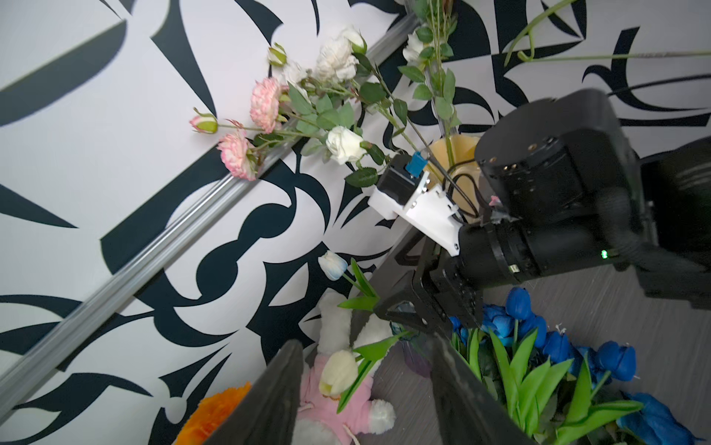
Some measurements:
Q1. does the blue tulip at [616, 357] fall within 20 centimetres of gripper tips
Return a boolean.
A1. false

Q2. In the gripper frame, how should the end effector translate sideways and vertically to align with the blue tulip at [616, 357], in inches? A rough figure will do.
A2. right 13 inches, down 8 inches

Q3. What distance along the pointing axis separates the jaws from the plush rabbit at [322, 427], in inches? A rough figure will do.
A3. 6 inches

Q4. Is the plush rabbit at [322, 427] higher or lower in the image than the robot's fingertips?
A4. lower

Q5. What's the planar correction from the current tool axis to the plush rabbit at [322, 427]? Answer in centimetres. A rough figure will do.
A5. left 7 centimetres, down 39 centimetres

